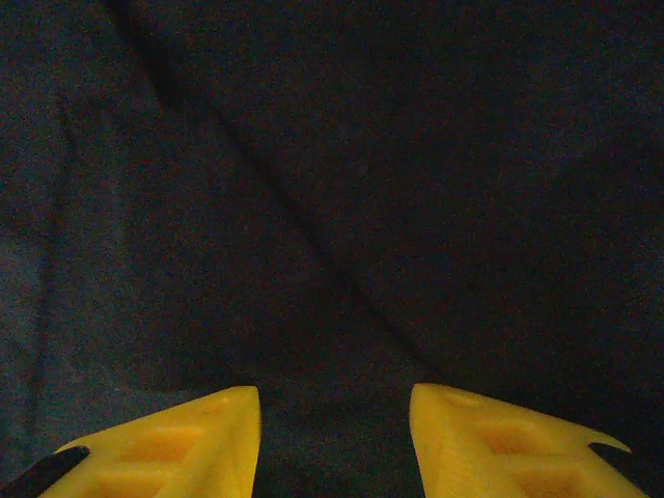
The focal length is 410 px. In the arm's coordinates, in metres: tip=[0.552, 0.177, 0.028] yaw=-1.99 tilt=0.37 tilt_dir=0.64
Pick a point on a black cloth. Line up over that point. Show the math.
Black cloth: pixel (330, 204)
Where the gripper would land: (350, 379)
Offset right in the picture ~ -0.003 m
Offset up in the picture ~ 0.044 m
Picture right, in the arm's axes = (cos(yaw), sin(yaw)) = (cos(-1.99), sin(-1.99)) = (-0.407, -0.913)
Picture up, in the arm's axes = (-sin(yaw), cos(yaw)) = (0.913, -0.407)
Move = offset right * picture right + offset up * picture up = -0.003 * (-0.407, -0.913) + 0.044 * (0.913, -0.407) = (0.041, -0.015) m
Goal = tip + move = (0.552, 0.177) + (0.041, -0.015) = (0.593, 0.162) m
Distance to move = sqrt(0.041**2 + (-0.015)**2) = 0.044 m
Lined up already (within 0.02 m)? 0.044 >= 0.02, so no
